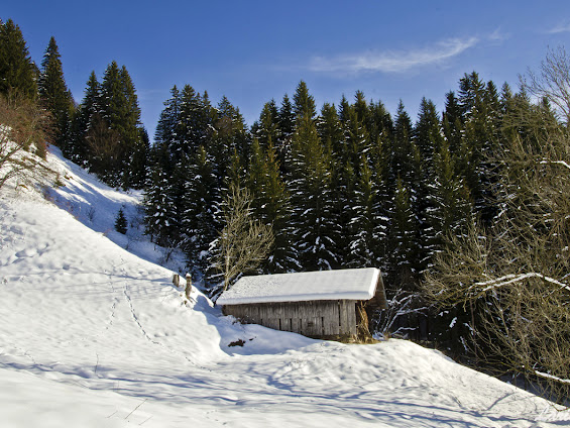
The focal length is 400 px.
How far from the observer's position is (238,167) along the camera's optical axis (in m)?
33.7

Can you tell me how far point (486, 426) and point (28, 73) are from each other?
5738 cm

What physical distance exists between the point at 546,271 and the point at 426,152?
32.9m

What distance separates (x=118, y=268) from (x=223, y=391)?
12163mm

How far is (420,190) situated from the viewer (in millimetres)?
33962

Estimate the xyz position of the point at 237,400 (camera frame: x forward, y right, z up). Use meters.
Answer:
(9.05, -1.08, -4.25)

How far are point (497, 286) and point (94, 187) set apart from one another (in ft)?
142

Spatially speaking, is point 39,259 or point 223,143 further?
point 223,143

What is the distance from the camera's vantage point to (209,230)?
3350 centimetres

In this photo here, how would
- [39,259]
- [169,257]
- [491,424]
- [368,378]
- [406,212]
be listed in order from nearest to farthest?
[491,424] < [368,378] < [39,259] < [406,212] < [169,257]

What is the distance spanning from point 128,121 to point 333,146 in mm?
32080

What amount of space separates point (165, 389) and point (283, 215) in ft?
68.9

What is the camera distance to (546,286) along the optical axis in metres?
10.1

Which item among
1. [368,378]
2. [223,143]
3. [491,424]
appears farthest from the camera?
[223,143]

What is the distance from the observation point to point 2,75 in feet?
153

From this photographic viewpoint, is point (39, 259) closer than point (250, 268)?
Yes

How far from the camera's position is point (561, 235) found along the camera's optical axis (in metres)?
10.1

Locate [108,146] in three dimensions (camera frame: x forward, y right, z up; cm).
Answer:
(5246, -2327, 885)

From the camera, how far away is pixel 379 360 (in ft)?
49.1

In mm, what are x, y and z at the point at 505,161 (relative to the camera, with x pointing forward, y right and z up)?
(9828, 5540, 1329)

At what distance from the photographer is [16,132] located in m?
25.4

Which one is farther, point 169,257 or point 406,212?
point 169,257

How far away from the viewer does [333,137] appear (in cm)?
4368
